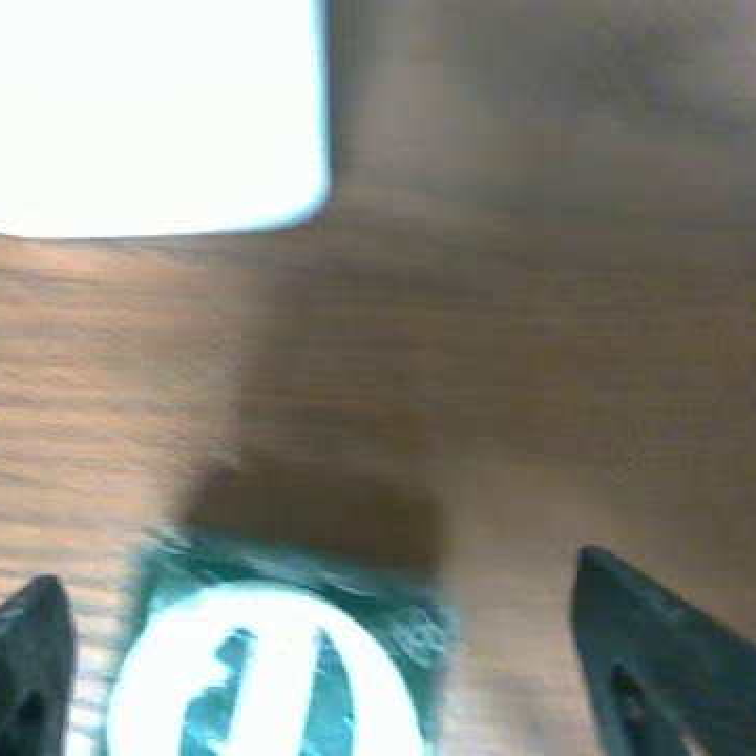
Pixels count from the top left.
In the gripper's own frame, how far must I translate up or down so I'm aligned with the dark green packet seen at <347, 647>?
Move the gripper 0.031 meters down.
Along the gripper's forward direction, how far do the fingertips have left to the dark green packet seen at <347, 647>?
Looks like 0.025 meters.
